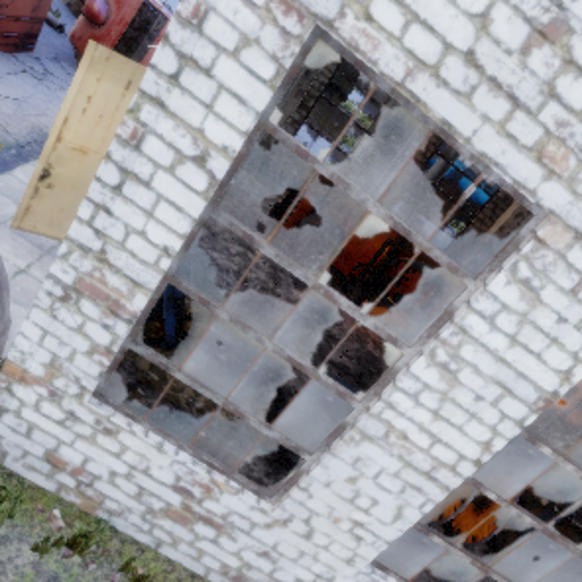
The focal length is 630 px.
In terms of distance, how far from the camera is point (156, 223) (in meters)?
7.05

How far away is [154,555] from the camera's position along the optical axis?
886 cm

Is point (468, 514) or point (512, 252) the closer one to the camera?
point (512, 252)

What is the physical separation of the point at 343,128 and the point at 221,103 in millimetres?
40240

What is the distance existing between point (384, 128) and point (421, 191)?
34282mm

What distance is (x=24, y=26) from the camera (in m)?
20.4

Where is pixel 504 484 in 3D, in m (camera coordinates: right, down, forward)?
(4.44, 4.04, 12.45)

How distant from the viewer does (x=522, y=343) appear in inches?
274

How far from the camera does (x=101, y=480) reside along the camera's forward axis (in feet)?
28.1

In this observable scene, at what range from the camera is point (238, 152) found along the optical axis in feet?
22.3

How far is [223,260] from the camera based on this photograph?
675 inches

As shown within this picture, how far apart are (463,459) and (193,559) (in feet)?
14.1

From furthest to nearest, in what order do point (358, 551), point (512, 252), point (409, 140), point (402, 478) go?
point (409, 140), point (358, 551), point (402, 478), point (512, 252)

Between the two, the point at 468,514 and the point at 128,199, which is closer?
the point at 128,199

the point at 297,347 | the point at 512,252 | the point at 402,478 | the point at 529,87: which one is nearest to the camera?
the point at 529,87

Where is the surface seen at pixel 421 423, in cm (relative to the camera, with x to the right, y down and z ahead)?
(161, 165, 751)

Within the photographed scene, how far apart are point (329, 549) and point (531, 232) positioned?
5.03 metres

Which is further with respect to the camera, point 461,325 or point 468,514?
point 468,514

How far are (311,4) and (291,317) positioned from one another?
38.0 ft

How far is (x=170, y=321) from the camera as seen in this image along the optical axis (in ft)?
38.4

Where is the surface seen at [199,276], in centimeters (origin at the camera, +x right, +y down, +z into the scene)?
(-222, -25, 1578)

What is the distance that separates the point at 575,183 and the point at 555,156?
0.34m

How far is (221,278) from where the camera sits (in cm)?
1642
